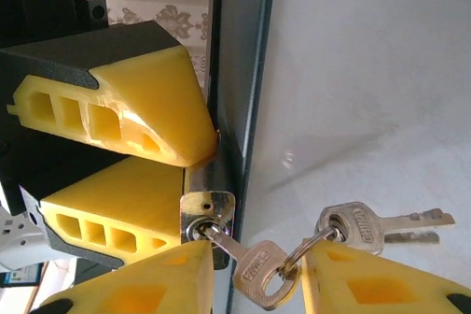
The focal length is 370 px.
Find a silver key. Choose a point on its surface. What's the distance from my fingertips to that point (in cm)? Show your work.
Where the fingertips would meet: at (257, 255), depth ≈ 9.3 cm
Silver key: at (259, 262), depth ≈ 9.0 cm
Forward = object depth - fingertip depth = 9.0 - 9.3 = -0.3 cm
Right of the fingertips ≈ 0.1 cm
Down from the fingertips ≈ 0.0 cm
Distance = √(forward² + right² + down²) = √((-0.3)² + 0.1² + 0.0²) = 0.3 cm
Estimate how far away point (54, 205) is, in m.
0.131
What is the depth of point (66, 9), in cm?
14.4
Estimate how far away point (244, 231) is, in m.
0.116
